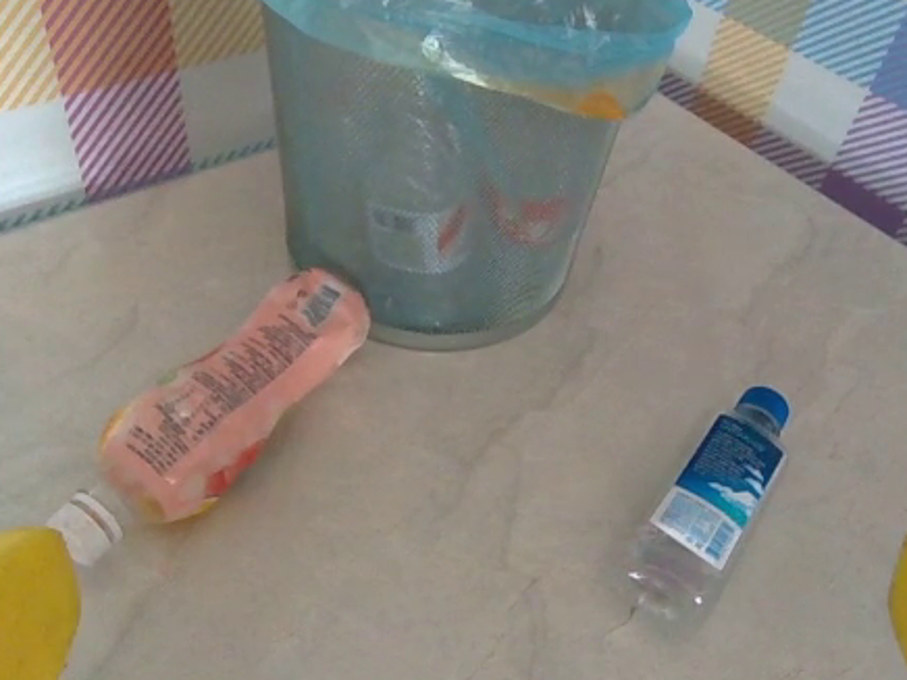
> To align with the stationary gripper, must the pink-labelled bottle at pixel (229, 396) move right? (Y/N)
Y
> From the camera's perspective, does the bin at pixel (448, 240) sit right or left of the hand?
left
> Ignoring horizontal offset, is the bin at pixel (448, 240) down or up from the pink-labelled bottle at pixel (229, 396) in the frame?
up
